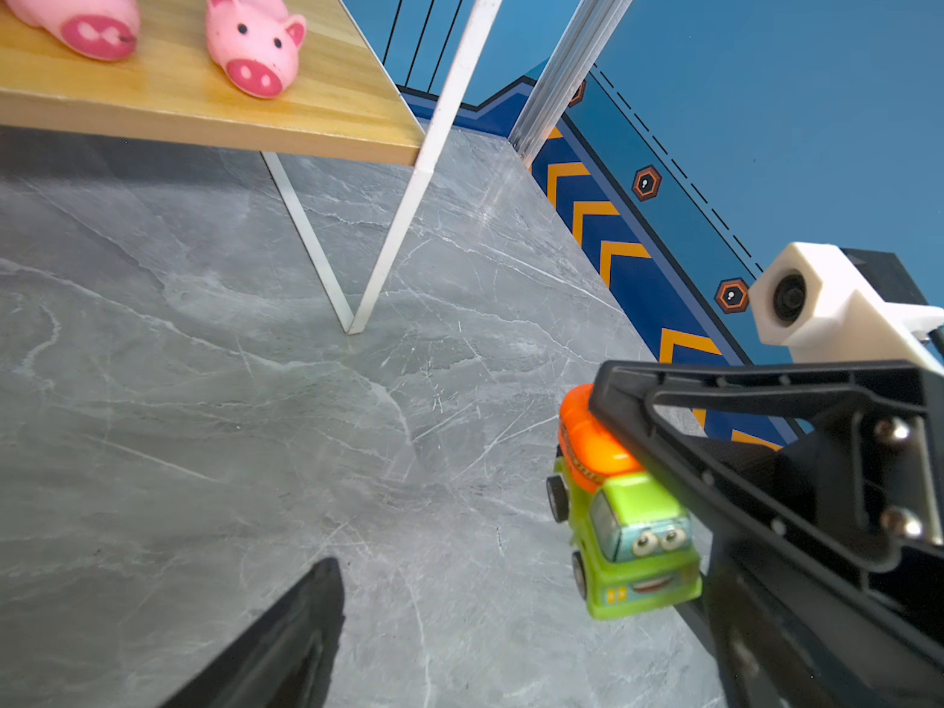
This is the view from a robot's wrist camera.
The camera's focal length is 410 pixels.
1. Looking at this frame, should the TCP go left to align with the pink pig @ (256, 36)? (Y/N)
Y.
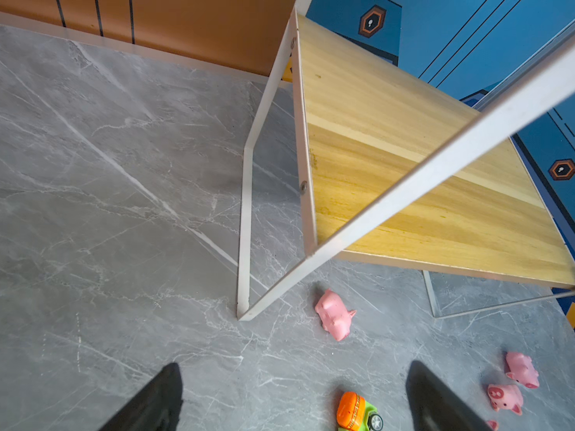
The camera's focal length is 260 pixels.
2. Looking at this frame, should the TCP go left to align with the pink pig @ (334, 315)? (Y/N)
N.
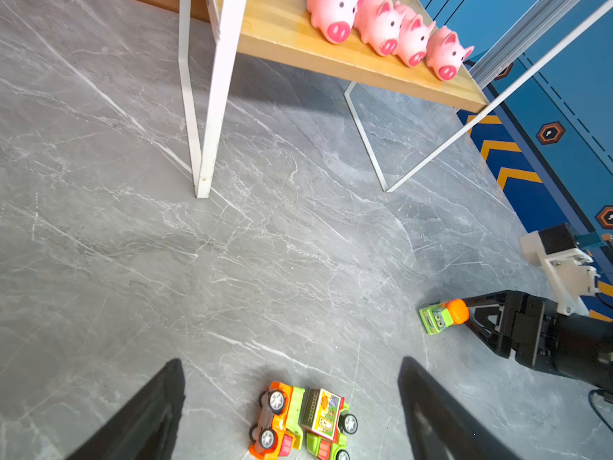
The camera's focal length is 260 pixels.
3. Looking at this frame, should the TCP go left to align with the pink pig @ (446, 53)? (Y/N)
N.
